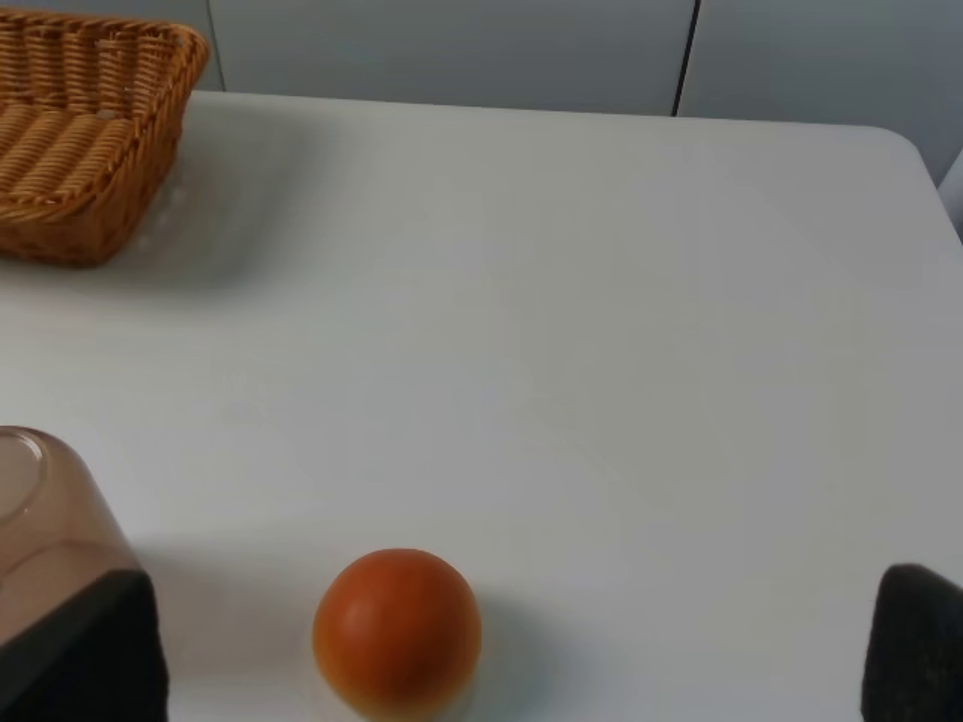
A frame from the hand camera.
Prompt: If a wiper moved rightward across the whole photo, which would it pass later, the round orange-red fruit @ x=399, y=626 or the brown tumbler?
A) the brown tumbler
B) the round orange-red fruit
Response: B

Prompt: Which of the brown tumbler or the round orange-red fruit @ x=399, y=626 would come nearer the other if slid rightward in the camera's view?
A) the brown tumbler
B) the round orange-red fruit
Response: A

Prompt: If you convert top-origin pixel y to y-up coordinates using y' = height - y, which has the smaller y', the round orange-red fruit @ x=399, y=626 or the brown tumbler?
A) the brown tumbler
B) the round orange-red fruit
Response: B

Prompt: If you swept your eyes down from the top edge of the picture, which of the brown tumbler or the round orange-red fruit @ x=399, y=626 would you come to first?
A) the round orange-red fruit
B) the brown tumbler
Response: B

